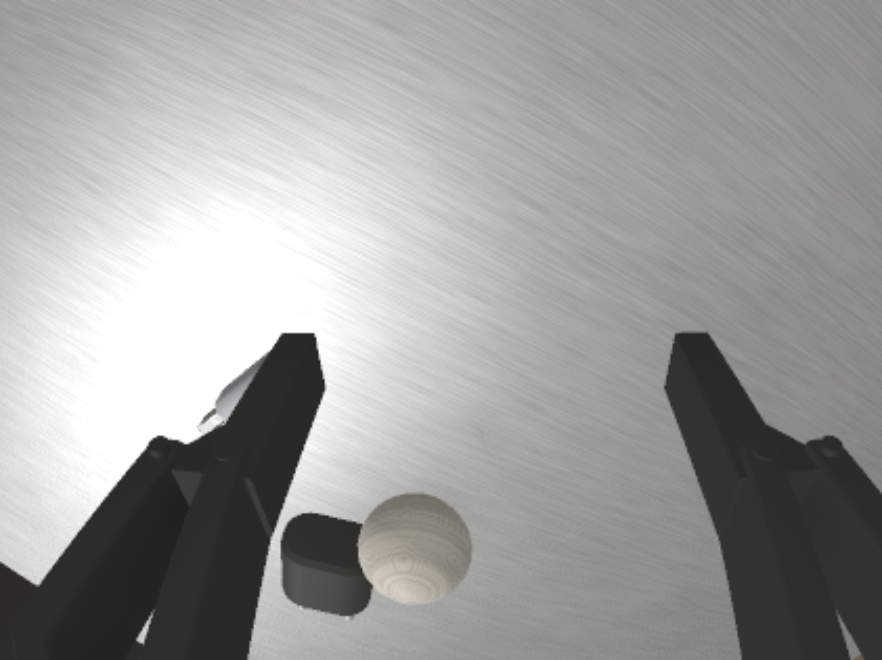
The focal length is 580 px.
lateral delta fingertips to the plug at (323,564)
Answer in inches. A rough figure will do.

Left: 2 inches.

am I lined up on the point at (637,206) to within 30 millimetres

No.

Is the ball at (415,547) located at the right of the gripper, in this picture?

No.

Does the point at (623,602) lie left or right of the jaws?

Right.

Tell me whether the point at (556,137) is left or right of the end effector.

Right.

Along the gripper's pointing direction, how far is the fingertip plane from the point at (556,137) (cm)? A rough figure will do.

2 centimetres.

